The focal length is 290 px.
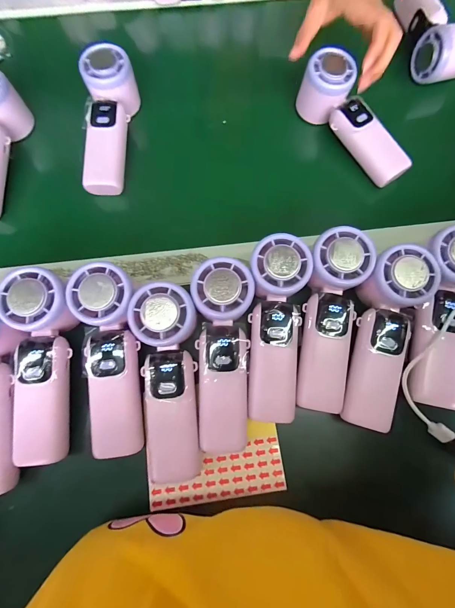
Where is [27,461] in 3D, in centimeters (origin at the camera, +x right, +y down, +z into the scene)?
(-16.8, 13.3, 24.5)

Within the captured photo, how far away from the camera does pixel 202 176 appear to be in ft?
1.430

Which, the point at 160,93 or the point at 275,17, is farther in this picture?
the point at 275,17

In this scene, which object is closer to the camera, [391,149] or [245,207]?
[391,149]

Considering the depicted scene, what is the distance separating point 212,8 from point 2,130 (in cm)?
36.8

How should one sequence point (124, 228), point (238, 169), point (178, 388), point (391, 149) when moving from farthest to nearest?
point (238, 169) → point (124, 228) → point (391, 149) → point (178, 388)

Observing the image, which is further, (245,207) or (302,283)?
(245,207)

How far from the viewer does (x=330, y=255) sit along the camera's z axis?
0.845 ft

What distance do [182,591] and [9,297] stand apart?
24.6cm

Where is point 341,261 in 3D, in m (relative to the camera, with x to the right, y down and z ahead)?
(0.100, -0.037, 0.254)

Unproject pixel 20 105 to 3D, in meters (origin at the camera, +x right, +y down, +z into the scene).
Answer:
(-0.246, -0.235, 0.345)

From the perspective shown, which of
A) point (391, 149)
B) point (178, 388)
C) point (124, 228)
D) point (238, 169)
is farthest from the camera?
point (238, 169)

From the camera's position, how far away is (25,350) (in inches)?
10.01

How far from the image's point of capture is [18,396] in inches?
9.87

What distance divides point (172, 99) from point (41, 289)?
1.088ft

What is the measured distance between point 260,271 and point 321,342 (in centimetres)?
8.9

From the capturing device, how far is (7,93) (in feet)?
1.077

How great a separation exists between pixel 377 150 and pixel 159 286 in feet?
0.953

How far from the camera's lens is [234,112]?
432 mm

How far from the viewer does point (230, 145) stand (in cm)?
44.1

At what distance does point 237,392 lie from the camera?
25.7 centimetres

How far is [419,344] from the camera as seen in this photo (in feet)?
0.876

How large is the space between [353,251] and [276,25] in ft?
1.578
